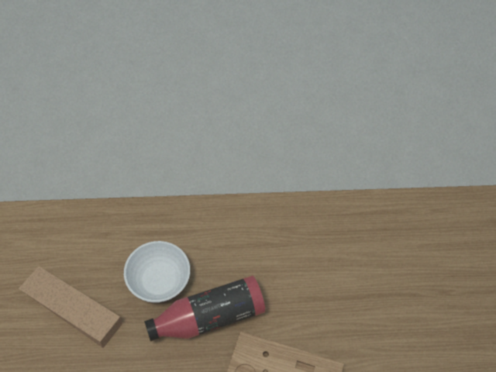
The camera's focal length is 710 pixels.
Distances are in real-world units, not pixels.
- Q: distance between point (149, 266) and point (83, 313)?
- about 5 inches
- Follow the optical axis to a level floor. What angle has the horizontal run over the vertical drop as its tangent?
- about 31°
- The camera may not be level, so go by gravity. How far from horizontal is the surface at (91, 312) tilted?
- about 10°
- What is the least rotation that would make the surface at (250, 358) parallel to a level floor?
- about 0°
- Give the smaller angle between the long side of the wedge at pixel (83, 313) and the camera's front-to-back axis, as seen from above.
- about 59°
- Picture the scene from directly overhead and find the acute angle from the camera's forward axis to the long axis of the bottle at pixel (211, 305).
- about 67°
